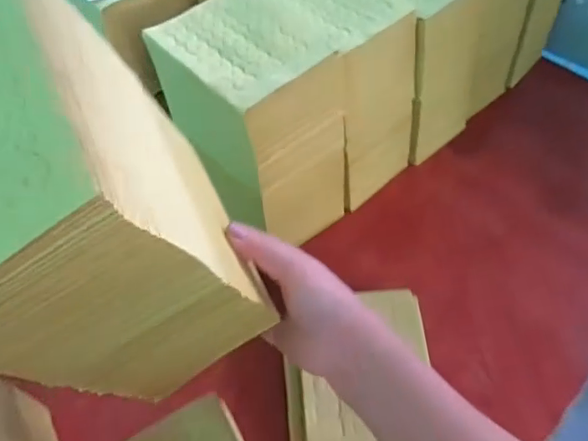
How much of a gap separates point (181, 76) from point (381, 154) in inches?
10.30

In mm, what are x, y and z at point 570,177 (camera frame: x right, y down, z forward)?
(366, -56, 670)

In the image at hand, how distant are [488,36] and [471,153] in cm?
15.6

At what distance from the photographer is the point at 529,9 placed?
0.690 metres

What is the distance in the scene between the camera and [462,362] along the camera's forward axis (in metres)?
0.537

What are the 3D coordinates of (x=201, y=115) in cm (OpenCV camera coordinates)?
(-8.6, -9.9, 49.2)

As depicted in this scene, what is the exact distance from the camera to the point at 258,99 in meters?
0.447

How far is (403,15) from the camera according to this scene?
52.1 cm

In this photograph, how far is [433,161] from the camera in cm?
66.8

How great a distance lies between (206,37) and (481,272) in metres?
0.386

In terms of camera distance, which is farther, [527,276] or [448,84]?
[448,84]

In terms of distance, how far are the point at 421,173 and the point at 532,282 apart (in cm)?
18.1

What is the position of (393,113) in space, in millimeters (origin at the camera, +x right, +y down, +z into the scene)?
(117, -126, 601)

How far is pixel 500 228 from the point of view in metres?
0.641

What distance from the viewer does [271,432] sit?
1.579 feet

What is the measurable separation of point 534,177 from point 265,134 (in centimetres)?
39.6

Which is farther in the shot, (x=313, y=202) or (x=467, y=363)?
(x=313, y=202)

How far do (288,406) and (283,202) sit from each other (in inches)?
7.94

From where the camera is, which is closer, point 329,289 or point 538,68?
point 329,289

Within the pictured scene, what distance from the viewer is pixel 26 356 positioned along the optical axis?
10.95 inches

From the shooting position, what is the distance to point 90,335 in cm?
29.2

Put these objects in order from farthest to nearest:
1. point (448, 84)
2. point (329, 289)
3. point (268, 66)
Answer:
point (448, 84), point (268, 66), point (329, 289)

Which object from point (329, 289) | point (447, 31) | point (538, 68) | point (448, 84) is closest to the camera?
point (329, 289)
